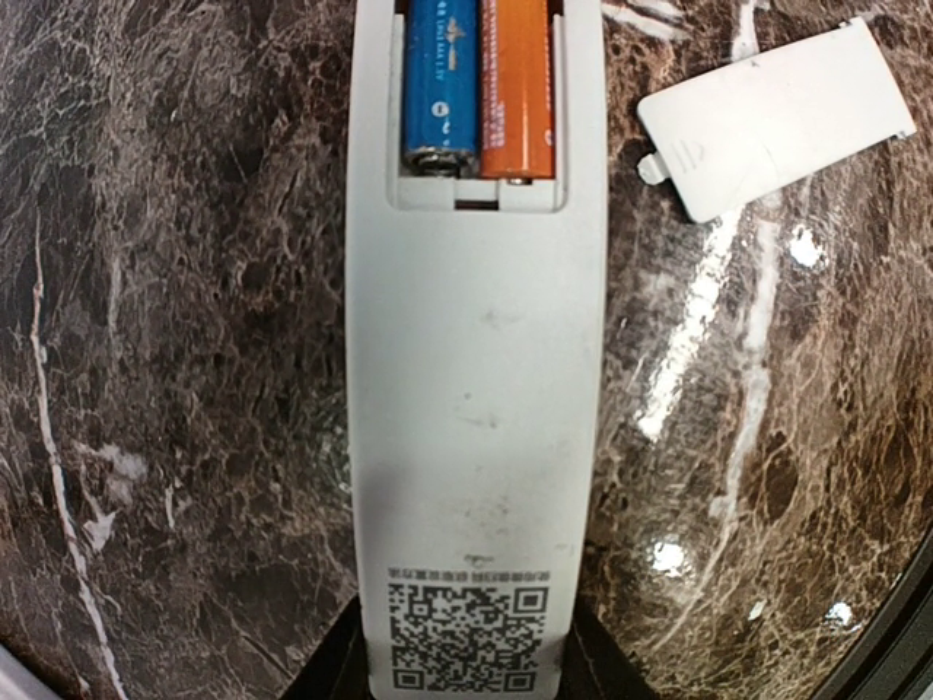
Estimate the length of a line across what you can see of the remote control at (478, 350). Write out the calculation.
Real size ≈ 3.5 cm
Edge pixels: (346, 350), (602, 350)
Apparent size = 602 − 346 = 256 px
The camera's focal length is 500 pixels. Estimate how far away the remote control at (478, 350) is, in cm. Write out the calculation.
Depth = focal length × real size ÷ apparent size = 500 × 3.5 ÷ 256 = 6.8 cm
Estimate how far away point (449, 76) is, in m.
0.061
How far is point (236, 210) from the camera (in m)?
0.089
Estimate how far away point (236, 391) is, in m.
0.095
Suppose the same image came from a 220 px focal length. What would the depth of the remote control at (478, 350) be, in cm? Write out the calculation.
Depth = focal length × real size ÷ apparent size = 220 × 3.5 ÷ 256 = 3.0 cm
